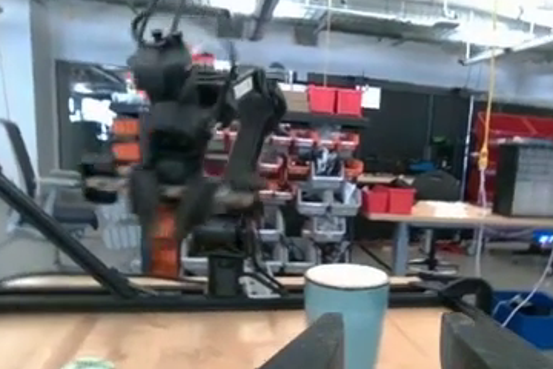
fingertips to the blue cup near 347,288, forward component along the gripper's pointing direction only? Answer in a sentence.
Measured along the approach axis, the fingertips are short of the blue cup near 347,288 by 14.2 in.
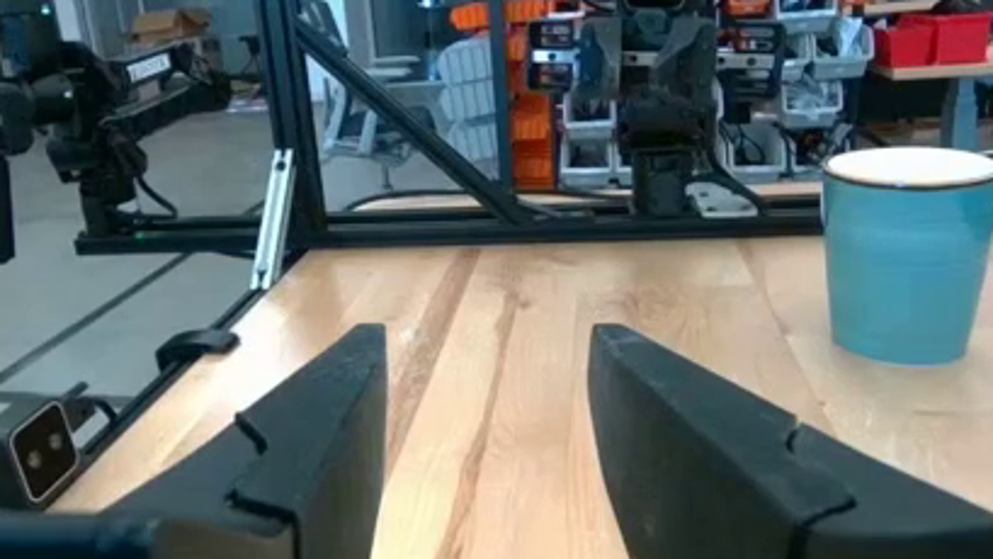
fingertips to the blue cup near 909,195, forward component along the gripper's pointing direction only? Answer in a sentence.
Measured along the approach axis, the fingertips are short of the blue cup near 909,195 by 12.6 in.
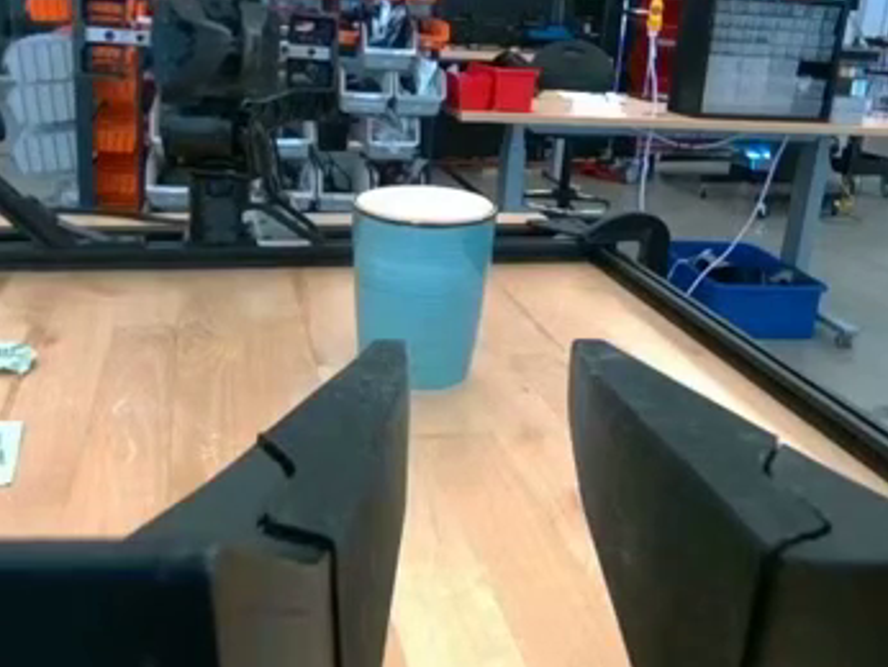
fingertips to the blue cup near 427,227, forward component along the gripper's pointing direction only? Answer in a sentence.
Measured along the approach axis, the fingertips are short of the blue cup near 427,227 by 14.6 in.
